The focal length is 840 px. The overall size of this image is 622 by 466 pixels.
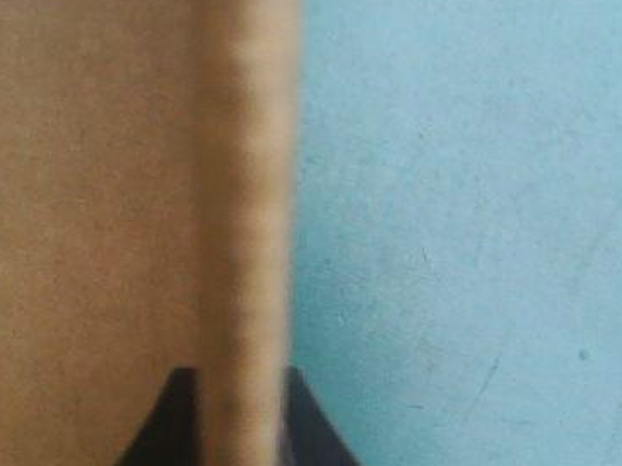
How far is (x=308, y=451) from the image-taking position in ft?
0.313

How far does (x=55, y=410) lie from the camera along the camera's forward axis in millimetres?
178

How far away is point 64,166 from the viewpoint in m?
0.161

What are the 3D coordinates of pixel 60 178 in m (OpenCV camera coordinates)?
(-0.049, -0.011, 0.161)

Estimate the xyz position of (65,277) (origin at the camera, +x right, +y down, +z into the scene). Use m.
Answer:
(-0.050, 0.009, 0.168)

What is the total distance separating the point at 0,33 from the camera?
152 millimetres

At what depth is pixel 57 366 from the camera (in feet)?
0.573

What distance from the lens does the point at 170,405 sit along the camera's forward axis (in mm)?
104

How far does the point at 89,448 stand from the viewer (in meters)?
0.180

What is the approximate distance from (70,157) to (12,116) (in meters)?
0.013

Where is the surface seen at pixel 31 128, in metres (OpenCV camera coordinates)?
(-0.054, -0.020, 0.158)

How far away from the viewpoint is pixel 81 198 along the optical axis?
16.3cm

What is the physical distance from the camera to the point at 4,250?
0.544 ft
